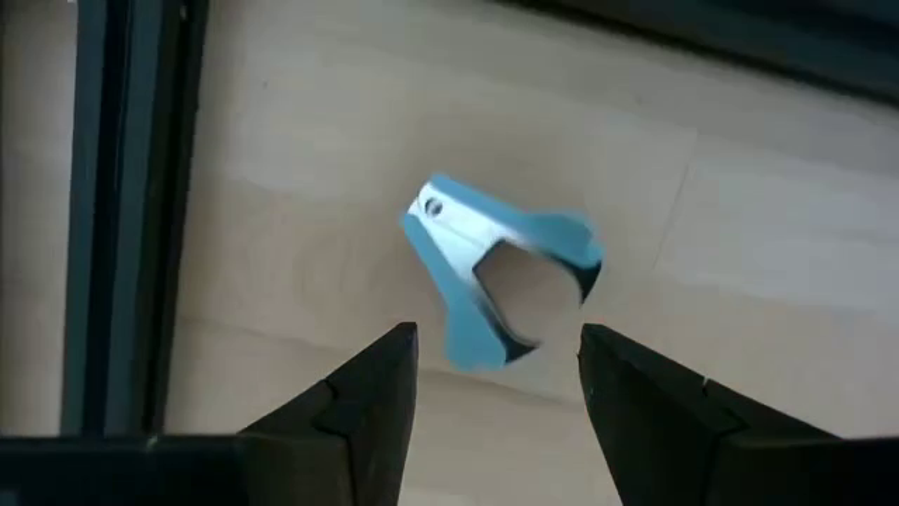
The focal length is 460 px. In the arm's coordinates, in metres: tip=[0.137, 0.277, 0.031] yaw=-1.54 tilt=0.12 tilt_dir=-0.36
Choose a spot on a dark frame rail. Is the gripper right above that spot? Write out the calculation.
Dark frame rail: pixel (121, 211)
Where the gripper would land: (488, 317)
Offset right in the picture ≈ -0.096 m
Offset up in the picture ≈ 0.029 m
Picture right, in the arm's axes = (cos(yaw), sin(yaw)) = (cos(-1.54), sin(-1.54)) = (0.031, -1.000)
Picture up, in the arm's axes = (-sin(yaw), cos(yaw)) = (1.000, 0.031)
Move = offset right * picture right + offset up * picture up = -0.096 * (0.031, -1.000) + 0.029 * (1.000, 0.031) = (0.026, 0.097) m
New position = tip + move = (0.137, 0.277) + (0.026, 0.097) = (0.163, 0.374) m
Length of the move = sqrt(0.026^2 + 0.097^2) = 0.100 m
Lined up (within 0.02 m)? 0.100 >= 0.02, so no
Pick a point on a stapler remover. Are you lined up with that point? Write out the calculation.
Stapler remover: pixel (461, 245)
Where the gripper would land: (488, 317)
Offset right in the picture ≈ -0.007 m
Offset up in the picture ≈ 0.019 m
Picture right, in the arm's axes = (cos(yaw), sin(yaw)) = (cos(-1.54), sin(-1.54)) = (0.031, -1.000)
Picture up, in the arm's axes = (-sin(yaw), cos(yaw)) = (1.000, 0.031)
Move = offset right * picture right + offset up * picture up = -0.007 * (0.031, -1.000) + 0.019 * (1.000, 0.031) = (0.019, 0.008) m
New position = tip + move = (0.137, 0.277) + (0.019, 0.008) = (0.156, 0.285) m
Length of the move = sqrt(0.019^2 + 0.008^2) = 0.021 m
Lined up (within 0.02 m)? 0.021 >= 0.02, so no
